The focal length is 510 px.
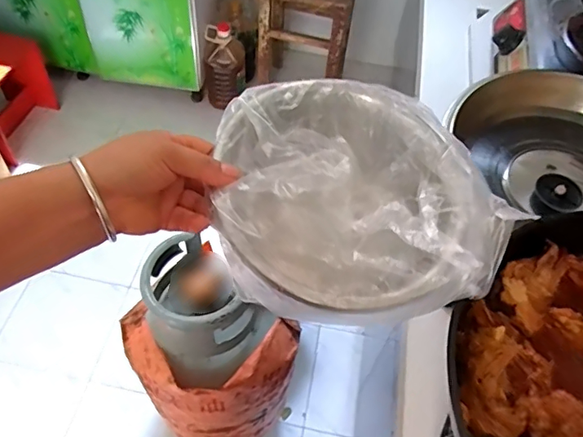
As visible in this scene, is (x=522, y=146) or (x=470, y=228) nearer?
(x=470, y=228)

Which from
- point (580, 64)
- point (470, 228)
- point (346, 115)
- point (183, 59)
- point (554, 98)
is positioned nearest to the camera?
point (470, 228)

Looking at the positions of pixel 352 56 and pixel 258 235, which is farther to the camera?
pixel 352 56

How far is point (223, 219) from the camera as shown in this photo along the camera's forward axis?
376mm

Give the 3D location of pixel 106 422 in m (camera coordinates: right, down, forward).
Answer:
(-0.489, 0.539, 1.346)

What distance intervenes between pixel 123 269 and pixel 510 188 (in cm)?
113.9

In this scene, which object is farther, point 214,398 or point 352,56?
point 352,56

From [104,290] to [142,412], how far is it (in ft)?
1.27

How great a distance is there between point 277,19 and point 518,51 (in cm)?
138.8

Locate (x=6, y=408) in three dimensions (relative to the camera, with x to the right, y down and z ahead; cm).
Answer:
(-80.2, 53.7, 143.6)

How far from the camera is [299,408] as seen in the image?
1389 millimetres

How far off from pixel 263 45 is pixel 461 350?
5.703 ft

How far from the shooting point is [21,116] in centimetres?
202.3

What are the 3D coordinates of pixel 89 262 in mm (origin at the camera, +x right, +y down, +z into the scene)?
(-589, 127, 1484)

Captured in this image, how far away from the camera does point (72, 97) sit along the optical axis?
2104 mm

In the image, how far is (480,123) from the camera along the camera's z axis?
811mm

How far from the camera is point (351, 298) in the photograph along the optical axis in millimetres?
381

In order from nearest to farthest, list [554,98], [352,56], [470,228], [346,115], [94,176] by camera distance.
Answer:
[94,176] < [470,228] < [346,115] < [554,98] < [352,56]

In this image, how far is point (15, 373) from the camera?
1.45 metres

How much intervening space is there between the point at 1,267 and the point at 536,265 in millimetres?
489

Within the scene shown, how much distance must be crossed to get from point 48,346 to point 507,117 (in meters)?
1.35

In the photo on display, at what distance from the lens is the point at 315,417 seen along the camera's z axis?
4.557 feet

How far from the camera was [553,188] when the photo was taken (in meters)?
0.78
